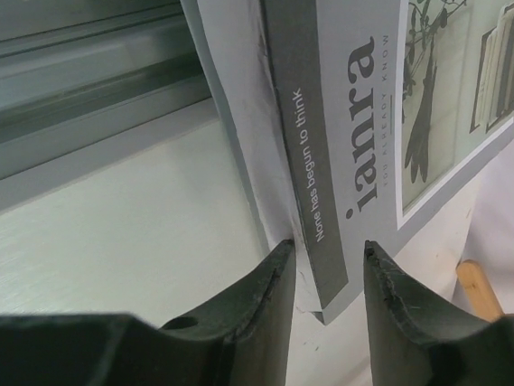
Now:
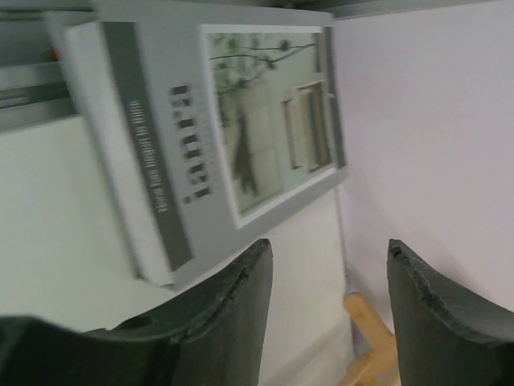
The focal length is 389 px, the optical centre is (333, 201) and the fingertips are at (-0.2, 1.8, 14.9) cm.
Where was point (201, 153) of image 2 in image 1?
[373, 144]
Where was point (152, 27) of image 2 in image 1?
out of view
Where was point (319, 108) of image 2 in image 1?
out of view
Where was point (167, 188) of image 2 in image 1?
[328, 207]
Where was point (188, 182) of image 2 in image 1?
[354, 189]
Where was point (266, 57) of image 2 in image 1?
out of view
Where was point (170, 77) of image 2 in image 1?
[352, 33]
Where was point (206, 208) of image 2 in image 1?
[368, 217]
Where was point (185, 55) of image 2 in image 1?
out of view
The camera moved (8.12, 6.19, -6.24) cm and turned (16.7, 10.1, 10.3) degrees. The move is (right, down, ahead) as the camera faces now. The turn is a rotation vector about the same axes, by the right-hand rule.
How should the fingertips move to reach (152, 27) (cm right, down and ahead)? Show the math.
Match in image 1: out of view, so can't triangulate
Estimated depth: about 19.4 cm
Right of the camera = (x - centre x) * depth / focal length = (152 - 333) * 19.4 / 389 = -9.0 cm
Down from the camera = (y - centre y) * depth / focal length = (27 - 201) * 19.4 / 389 = -8.7 cm
Offset = (right, down, depth) - fingertips = (-9.0, -8.7, 19.4) - (-0.2, 1.8, 14.9) = (-8.8, -10.5, 4.5) cm
Is that point where the fingertips would close? no
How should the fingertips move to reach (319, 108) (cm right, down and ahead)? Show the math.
Match in image 1: out of view, so can't triangulate
Estimated depth: about 33.8 cm
Right of the camera = (x - centre x) * depth / focal length = (319 - 333) * 33.8 / 389 = -1.2 cm
Down from the camera = (y - centre y) * depth / focal length = (108 - 201) * 33.8 / 389 = -8.1 cm
Offset = (right, down, depth) - fingertips = (-1.2, -8.1, 33.8) - (-0.2, 1.8, 14.9) = (-1.0, -9.9, 18.9) cm
Is that point where the fingertips would close? no
